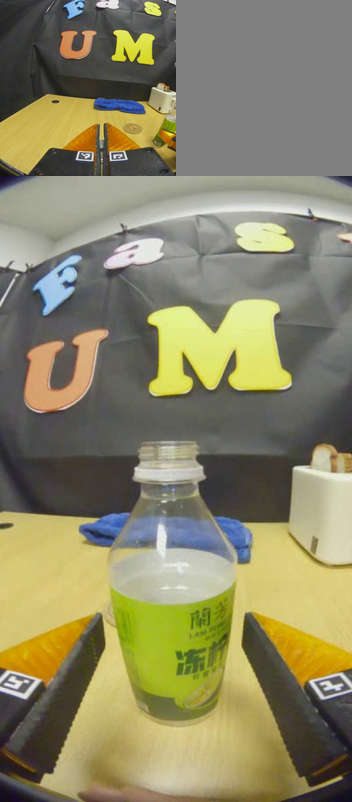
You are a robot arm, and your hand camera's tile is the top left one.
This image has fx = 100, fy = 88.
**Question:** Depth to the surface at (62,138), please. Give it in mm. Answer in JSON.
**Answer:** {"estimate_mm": 312}

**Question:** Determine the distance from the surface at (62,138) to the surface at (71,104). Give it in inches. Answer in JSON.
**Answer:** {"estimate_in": 14.1}

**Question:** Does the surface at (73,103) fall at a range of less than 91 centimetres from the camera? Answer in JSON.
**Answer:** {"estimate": true}

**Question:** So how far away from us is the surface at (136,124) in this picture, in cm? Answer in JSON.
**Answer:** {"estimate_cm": 40.6}

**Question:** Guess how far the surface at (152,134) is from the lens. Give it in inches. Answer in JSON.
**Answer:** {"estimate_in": 12.4}

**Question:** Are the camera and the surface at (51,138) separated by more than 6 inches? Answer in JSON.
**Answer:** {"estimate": true}

